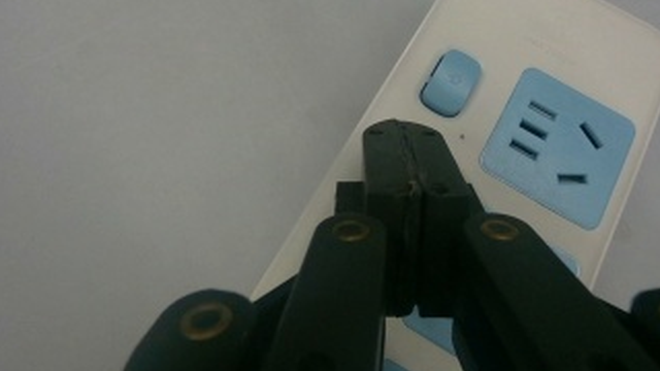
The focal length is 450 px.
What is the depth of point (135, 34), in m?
0.149
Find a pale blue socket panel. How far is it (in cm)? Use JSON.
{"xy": [559, 147], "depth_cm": 11.6}
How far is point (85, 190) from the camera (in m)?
0.134
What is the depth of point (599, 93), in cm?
12.2
